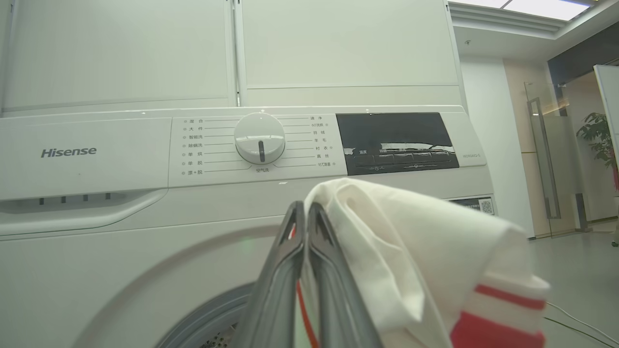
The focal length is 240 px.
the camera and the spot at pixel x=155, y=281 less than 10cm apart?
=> nope
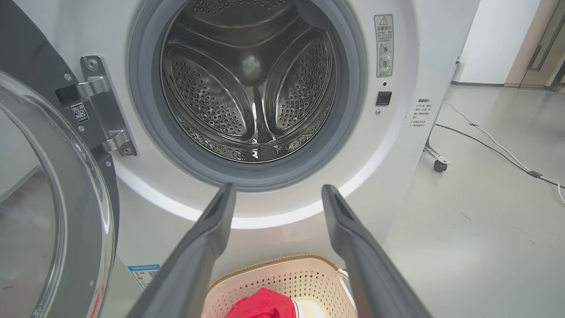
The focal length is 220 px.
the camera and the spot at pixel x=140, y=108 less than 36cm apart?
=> yep
